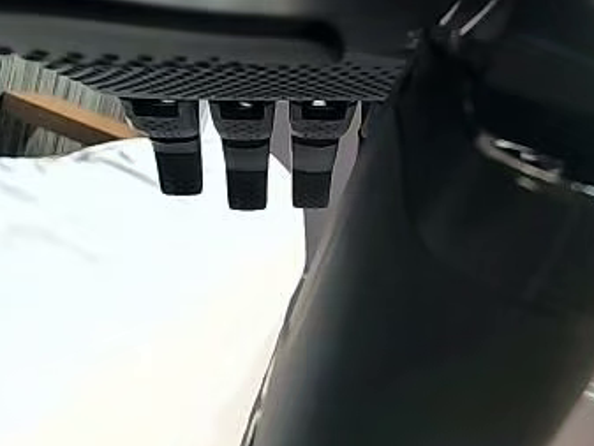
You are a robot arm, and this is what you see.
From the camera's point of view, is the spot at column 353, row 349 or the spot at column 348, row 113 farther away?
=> The spot at column 348, row 113
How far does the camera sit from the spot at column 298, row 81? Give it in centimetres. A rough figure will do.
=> 8 centimetres
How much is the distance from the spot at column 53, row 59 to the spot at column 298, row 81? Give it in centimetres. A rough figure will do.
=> 3 centimetres
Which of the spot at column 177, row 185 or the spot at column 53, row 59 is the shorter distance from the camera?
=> The spot at column 53, row 59
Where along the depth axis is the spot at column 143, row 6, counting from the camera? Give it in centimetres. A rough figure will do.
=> 5 centimetres
